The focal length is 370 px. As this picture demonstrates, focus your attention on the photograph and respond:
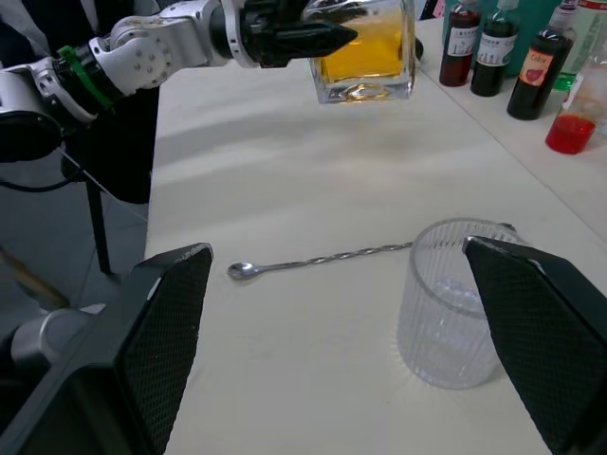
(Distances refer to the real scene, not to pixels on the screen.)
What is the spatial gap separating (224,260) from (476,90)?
0.390m

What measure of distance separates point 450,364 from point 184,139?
0.394m

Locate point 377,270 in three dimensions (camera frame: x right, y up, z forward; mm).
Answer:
(62, -40, 310)

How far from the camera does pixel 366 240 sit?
33.3 cm

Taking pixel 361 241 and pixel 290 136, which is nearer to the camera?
pixel 361 241

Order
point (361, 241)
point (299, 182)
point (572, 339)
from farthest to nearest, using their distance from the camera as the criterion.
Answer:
point (299, 182) > point (361, 241) > point (572, 339)

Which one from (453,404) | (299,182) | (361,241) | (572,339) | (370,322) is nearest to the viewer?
(572,339)

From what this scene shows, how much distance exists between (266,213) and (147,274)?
29.8cm

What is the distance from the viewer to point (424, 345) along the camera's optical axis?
0.718ft

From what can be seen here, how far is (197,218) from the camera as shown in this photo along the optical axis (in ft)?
1.215

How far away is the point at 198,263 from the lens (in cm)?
8.8

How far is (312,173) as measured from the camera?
1.323ft

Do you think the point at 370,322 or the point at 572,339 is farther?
the point at 370,322

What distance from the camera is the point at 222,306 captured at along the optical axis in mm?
297

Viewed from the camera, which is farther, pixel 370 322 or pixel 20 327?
pixel 20 327

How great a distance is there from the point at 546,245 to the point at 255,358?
257 millimetres

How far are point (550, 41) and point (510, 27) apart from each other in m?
0.057

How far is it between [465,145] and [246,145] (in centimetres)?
25.3

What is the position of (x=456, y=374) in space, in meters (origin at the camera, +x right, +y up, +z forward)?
(0.092, -0.092, 0.222)

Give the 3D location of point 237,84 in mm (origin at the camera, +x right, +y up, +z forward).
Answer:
(-98, 206, 559)

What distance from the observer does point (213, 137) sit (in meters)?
0.469

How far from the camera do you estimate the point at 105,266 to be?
4.169ft

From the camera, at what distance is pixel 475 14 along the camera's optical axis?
0.445 meters
